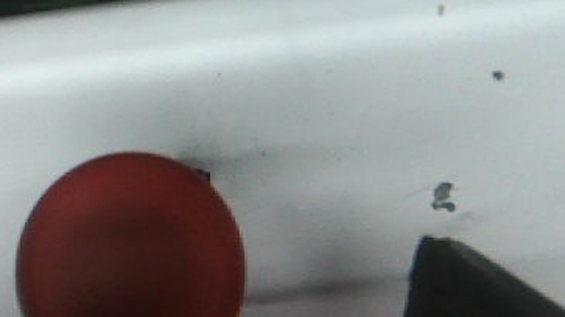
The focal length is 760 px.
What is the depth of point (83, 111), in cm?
20.8
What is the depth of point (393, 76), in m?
0.206
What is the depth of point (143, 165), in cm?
13.2
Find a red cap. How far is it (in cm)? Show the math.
Pixel: (133, 269)
Opposite edges: (16, 272), (245, 272)
Span in the image = 245 - 16 = 229 px
Physical span ≈ 3.9 cm
Depth = focal length × physical span / span in the image = 760 × 3.9 / 229 = 12.9 cm
